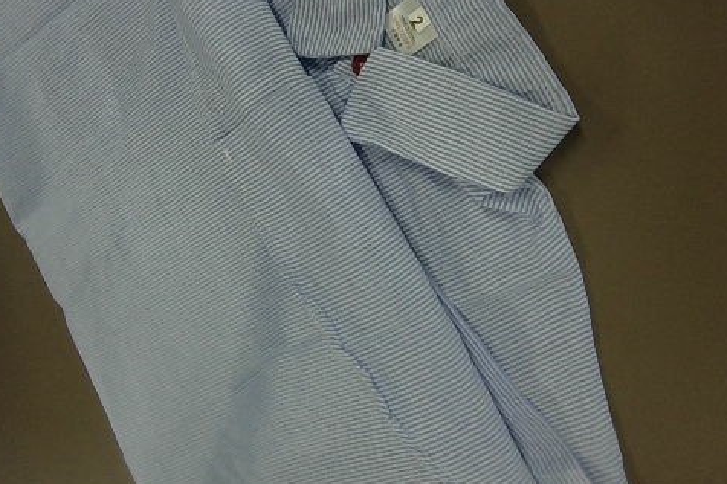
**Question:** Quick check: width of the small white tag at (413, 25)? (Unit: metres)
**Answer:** 0.022 m.

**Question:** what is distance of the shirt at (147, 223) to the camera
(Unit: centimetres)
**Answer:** 43.7 cm.

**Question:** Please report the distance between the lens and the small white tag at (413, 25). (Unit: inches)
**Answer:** 13.6 in.

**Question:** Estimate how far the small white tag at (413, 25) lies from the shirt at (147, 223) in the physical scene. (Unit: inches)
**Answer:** 8.3 in.

